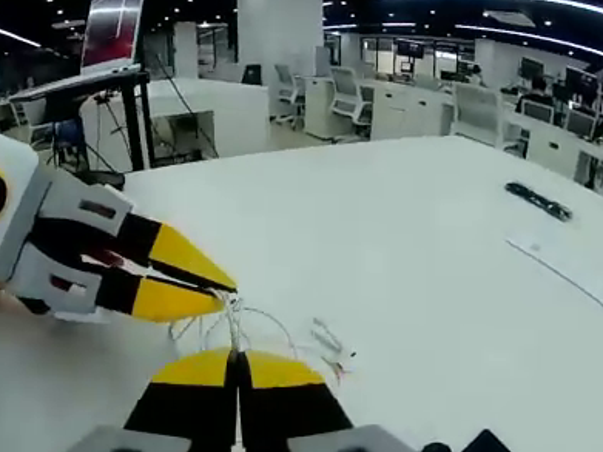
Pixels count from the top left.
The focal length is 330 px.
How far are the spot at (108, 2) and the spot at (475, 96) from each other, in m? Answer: 2.243 metres
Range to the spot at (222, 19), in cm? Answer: 474.0 centimetres
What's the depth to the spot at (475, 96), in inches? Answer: 76.9 inches
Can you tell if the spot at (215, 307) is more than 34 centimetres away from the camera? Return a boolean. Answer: false
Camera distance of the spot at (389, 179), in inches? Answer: 21.7 inches
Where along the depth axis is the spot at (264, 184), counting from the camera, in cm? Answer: 49.1 centimetres
